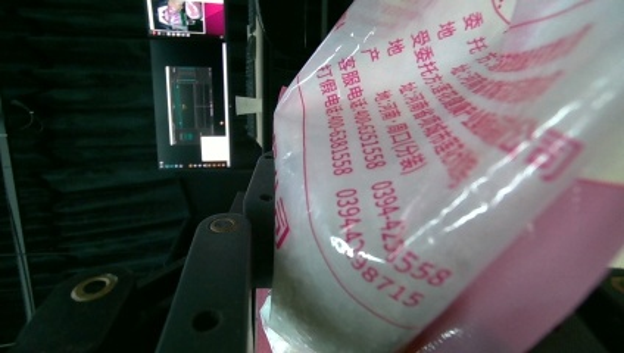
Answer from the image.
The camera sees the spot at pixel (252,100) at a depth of 4.8 feet.
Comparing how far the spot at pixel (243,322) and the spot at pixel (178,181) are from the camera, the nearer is the spot at pixel (243,322).
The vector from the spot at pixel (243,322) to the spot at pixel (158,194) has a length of 8.3 feet.
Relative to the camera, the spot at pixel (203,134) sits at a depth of 6.2 feet.
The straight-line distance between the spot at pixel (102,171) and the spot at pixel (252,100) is 4.8 feet.
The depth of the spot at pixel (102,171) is 7.4 feet.
